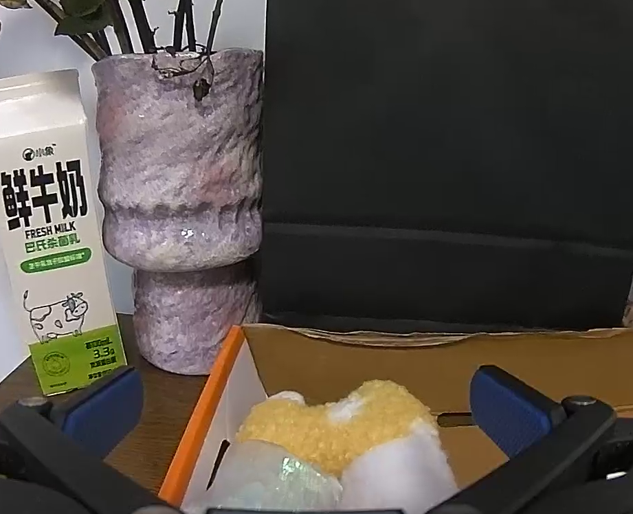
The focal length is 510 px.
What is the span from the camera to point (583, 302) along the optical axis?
31.3cm

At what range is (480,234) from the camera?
1.034 ft

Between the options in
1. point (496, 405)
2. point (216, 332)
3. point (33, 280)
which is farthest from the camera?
point (216, 332)

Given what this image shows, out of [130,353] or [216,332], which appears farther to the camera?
[130,353]

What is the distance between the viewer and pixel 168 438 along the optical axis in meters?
0.32

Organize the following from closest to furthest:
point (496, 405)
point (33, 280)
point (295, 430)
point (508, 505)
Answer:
1. point (508, 505)
2. point (496, 405)
3. point (295, 430)
4. point (33, 280)

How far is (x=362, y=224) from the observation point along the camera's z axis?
0.33 metres

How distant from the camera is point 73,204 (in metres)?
0.32

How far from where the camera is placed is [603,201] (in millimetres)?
289

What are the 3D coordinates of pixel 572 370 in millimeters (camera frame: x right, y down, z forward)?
(176, 79, 316)

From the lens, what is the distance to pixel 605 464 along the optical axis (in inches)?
3.19

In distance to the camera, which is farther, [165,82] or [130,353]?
[130,353]

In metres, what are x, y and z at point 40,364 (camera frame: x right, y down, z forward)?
(-0.205, 0.081, 0.338)

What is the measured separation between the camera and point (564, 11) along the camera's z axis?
0.844ft

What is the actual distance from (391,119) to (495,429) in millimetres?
221

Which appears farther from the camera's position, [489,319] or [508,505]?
[489,319]

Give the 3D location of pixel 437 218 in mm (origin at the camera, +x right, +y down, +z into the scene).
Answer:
(76, -24, 317)

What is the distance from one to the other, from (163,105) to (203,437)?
200mm

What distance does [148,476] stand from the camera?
0.28 metres

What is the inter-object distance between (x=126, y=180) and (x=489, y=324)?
0.856 feet

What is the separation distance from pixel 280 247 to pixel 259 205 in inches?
1.64

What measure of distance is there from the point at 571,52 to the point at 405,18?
10.4 cm

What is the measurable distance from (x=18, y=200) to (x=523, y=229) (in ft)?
1.08
